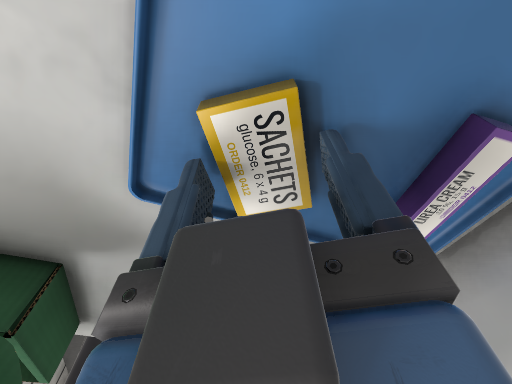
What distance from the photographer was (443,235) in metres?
0.22

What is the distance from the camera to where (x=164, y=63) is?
0.13 meters

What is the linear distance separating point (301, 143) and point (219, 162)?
0.05 meters

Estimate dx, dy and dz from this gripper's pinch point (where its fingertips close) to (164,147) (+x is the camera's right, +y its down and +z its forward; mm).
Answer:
(-66, -12, 9)

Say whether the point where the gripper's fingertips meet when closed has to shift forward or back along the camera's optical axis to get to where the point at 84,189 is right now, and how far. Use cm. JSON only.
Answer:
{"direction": "forward", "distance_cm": 3.7}

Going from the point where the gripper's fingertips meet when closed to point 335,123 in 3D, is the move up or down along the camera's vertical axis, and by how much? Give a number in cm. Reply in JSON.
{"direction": "up", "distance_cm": 2.5}

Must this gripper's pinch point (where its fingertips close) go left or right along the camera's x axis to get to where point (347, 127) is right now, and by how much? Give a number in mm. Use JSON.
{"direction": "right", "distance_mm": 54}

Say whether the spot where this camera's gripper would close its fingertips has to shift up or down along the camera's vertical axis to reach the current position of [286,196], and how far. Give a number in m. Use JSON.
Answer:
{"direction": "down", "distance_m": 0.021}

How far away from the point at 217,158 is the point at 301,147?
0.171ft

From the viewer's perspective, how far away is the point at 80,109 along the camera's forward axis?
154mm

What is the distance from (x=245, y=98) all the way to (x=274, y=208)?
0.269ft

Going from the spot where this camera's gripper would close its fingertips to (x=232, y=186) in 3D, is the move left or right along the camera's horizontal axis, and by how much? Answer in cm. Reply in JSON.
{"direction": "left", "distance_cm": 2.0}

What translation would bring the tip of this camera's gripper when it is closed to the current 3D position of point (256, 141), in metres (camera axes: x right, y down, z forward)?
(-0.004, -0.012, -0.011)

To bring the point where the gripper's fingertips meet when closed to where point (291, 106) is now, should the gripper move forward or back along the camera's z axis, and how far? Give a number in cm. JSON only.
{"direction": "back", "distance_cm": 2.4}

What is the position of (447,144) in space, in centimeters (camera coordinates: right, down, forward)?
(12.8, -3.2, 16.4)

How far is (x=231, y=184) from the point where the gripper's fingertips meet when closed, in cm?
2.6

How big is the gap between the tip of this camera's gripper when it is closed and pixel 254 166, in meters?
0.006

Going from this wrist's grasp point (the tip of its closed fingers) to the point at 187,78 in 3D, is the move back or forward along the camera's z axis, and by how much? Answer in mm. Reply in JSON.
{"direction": "back", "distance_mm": 19}

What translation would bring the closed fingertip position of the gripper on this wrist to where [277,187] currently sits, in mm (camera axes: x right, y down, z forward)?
(10, 15, 12)

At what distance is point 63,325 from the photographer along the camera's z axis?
294 mm
